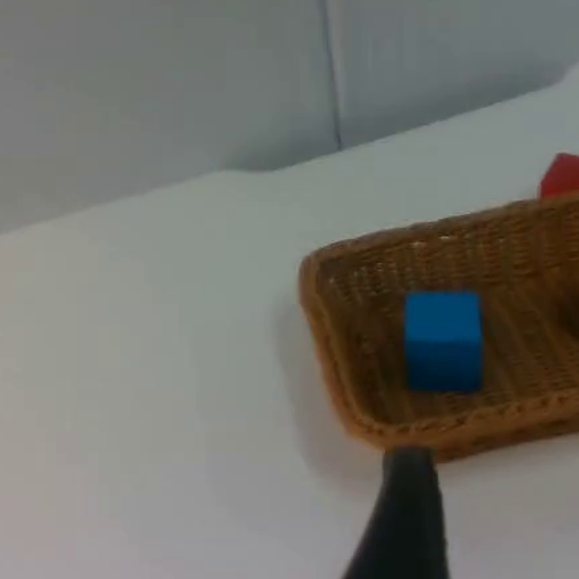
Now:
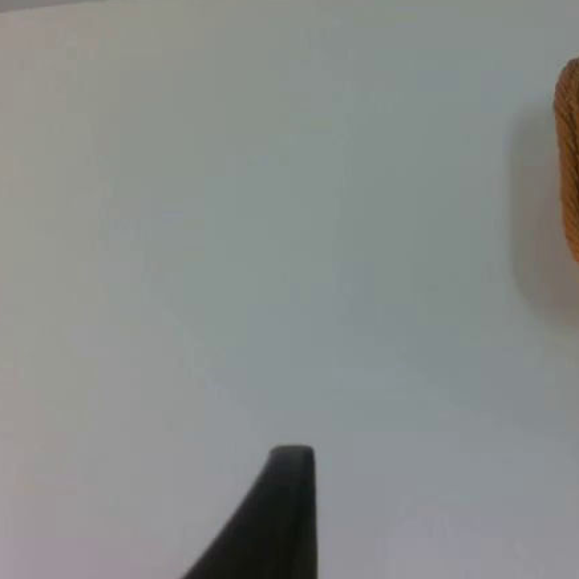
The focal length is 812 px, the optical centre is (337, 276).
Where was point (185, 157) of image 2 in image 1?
out of view
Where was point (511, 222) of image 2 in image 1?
[291, 408]
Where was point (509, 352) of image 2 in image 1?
[315, 535]
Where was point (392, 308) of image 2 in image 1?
[199, 524]
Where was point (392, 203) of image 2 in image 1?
[178, 418]
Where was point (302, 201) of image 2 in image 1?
[89, 439]
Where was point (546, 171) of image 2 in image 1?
[311, 354]
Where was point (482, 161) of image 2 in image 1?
[253, 357]
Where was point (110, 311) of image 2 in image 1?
out of view
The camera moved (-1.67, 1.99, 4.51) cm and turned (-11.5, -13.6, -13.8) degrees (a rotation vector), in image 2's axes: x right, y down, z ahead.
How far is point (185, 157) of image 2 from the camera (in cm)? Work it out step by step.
In image 1: out of view, so can't triangulate
Depth by eye ≈ 59.8 cm
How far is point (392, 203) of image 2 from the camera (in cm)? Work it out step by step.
In image 1: (178, 418)
Lens distortion: small
Without the rotation = (178, 418) rotated by (11.5, 13.6, 13.8) degrees = (363, 235)
Parallax in y = 235 - 203 = 32 px
Pixels from centre = 235 - 276 = -41 px
Depth = (focal length · move down - pixels from centre · move ahead) / parallax = (812 · 1.99 - (-41) · 4.51) / 32 = (1615.88 - (-184.91)) / 32 = 1800.79 / 32 = 56.3 cm
